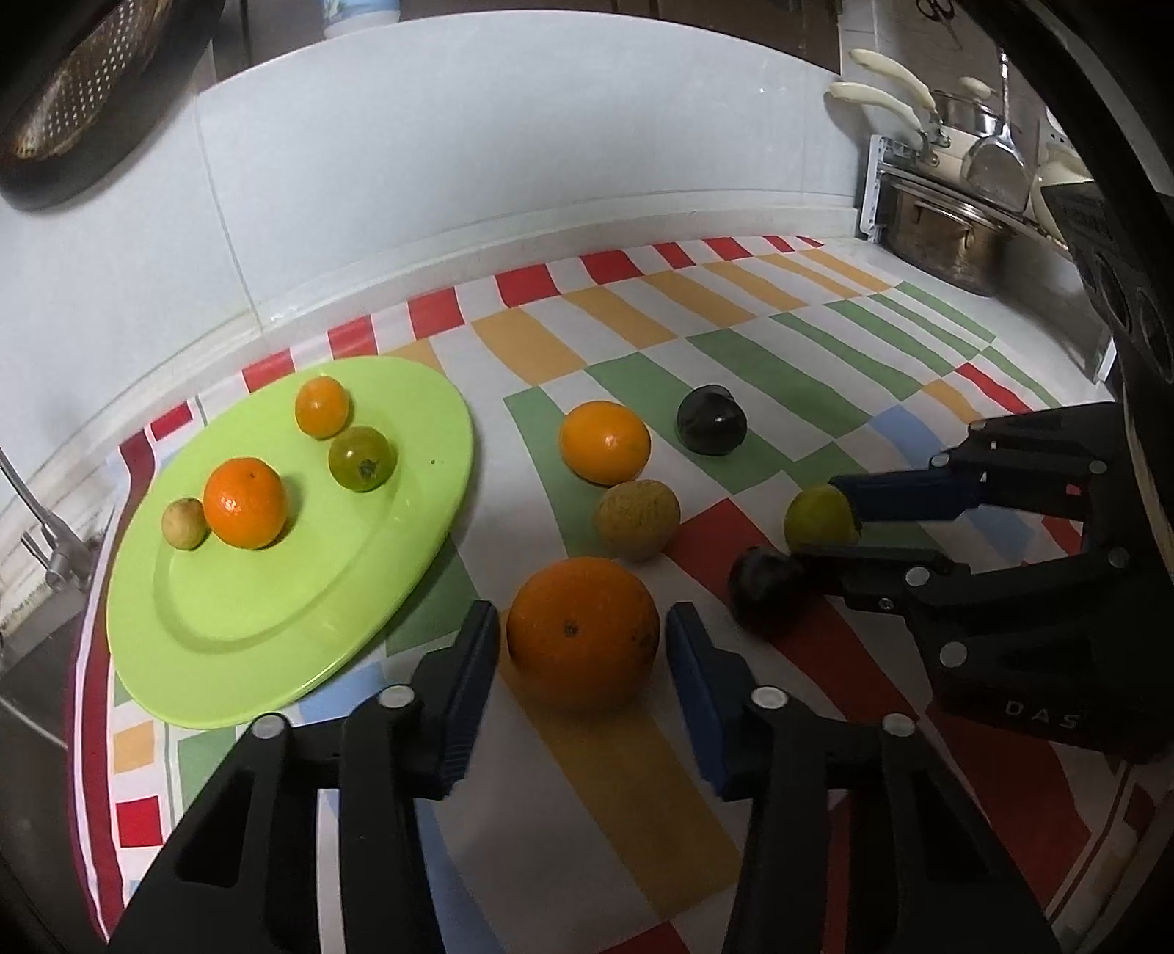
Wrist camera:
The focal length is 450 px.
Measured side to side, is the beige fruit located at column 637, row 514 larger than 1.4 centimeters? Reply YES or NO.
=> YES.
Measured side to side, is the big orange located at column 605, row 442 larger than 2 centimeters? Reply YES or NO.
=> YES.
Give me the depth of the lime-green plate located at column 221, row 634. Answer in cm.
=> That's 13.2 centimeters.
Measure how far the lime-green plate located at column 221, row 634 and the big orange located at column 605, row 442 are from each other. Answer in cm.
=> I'd say 17.3 centimeters.
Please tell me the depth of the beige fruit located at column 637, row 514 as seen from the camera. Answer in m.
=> Around 0.143 meters.
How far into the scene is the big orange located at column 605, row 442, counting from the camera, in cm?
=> The depth is 16.3 centimeters.
